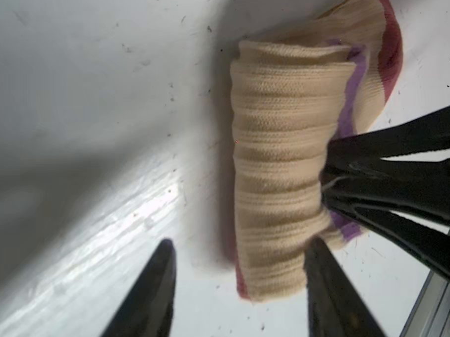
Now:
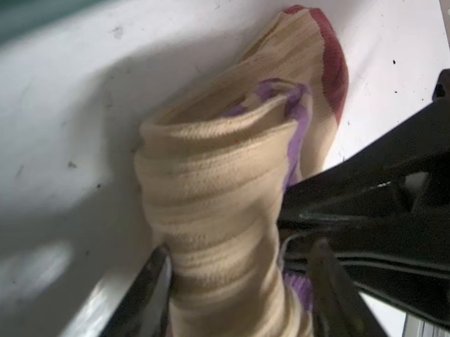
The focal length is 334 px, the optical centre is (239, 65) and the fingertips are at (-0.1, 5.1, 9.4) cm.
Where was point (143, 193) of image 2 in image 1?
[232, 86]
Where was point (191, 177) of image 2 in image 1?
[266, 78]
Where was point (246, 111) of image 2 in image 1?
[317, 46]
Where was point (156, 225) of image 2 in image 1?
[236, 108]
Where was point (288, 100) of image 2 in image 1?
[351, 50]
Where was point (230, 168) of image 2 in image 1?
[296, 80]
